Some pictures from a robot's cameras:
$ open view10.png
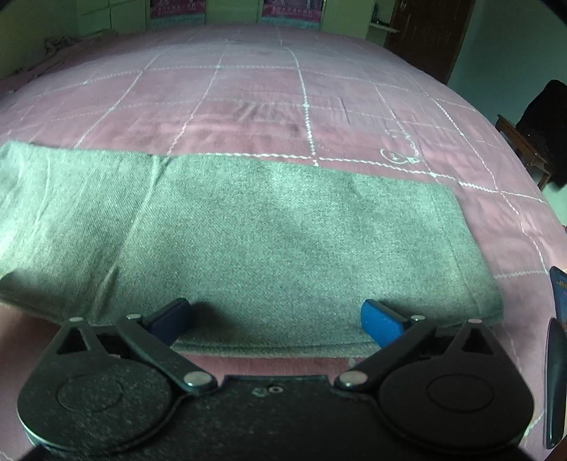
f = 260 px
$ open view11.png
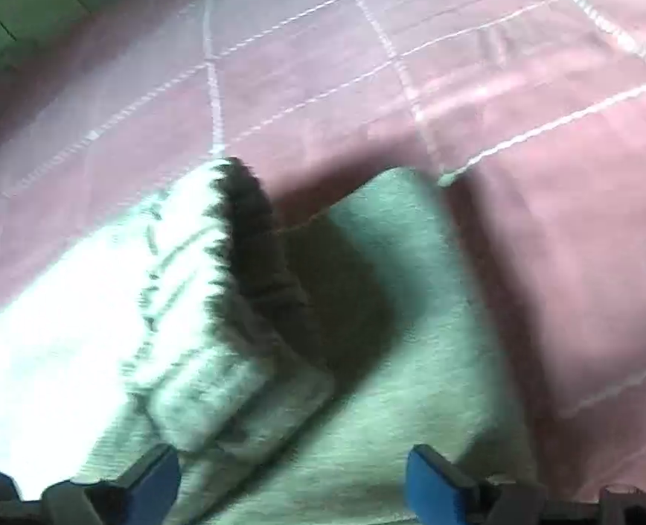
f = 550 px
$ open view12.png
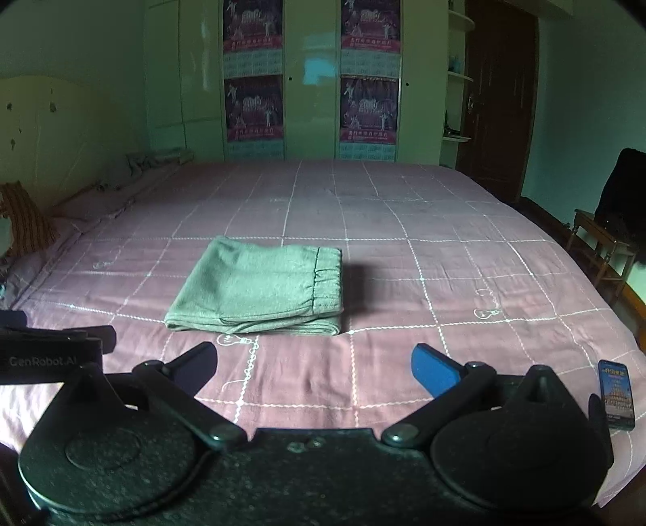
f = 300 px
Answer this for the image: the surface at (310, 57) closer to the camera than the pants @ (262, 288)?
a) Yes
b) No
b
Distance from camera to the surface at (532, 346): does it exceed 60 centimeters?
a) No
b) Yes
a
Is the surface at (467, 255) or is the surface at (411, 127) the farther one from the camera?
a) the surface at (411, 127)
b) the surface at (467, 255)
a
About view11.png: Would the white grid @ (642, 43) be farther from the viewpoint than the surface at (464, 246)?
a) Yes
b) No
a
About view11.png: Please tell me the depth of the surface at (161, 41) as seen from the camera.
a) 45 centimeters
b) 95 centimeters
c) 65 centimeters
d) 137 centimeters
c
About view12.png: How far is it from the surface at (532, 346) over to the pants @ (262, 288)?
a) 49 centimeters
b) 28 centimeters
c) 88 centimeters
a
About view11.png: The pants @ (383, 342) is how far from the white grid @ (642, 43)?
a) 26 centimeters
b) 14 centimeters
a
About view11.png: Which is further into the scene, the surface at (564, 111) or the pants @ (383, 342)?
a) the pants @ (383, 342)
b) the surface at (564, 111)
b
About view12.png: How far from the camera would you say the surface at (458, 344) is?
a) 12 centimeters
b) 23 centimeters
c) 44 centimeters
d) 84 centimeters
c
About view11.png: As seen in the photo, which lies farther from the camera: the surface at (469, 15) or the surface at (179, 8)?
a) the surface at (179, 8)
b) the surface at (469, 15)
a
